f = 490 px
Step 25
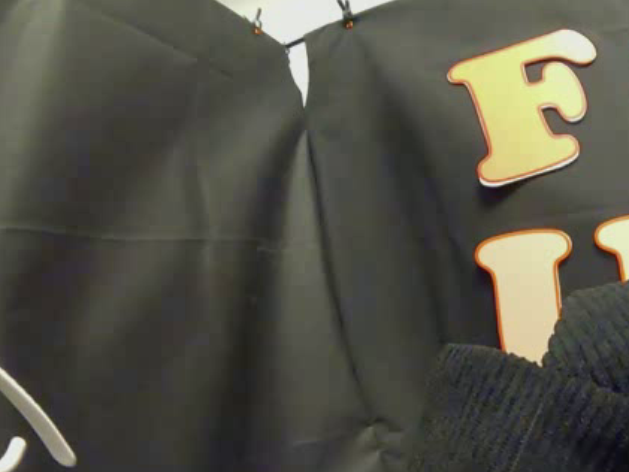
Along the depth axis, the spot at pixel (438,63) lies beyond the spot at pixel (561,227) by 20.6cm.
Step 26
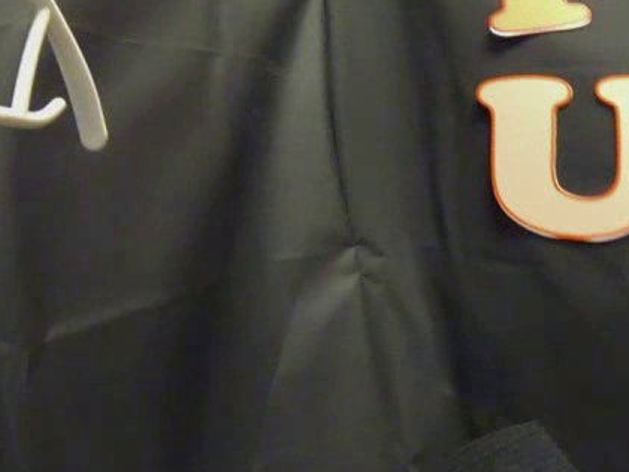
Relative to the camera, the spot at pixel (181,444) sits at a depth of 57.0cm.
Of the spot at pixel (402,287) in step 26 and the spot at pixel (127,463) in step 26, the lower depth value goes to the spot at pixel (127,463) in step 26.
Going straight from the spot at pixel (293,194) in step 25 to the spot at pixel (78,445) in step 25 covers 59.6cm.
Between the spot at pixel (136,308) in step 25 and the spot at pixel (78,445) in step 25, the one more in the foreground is the spot at pixel (78,445) in step 25.
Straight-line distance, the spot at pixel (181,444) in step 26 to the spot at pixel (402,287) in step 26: 46.4cm.
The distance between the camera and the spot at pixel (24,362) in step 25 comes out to 41.9cm.
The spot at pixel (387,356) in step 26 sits 81.2cm from the camera.
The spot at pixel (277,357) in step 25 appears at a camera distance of 71.3cm.
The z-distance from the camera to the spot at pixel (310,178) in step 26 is 78.9cm.
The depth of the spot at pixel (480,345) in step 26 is 78.3cm.
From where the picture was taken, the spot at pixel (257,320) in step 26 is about 70.6cm away.
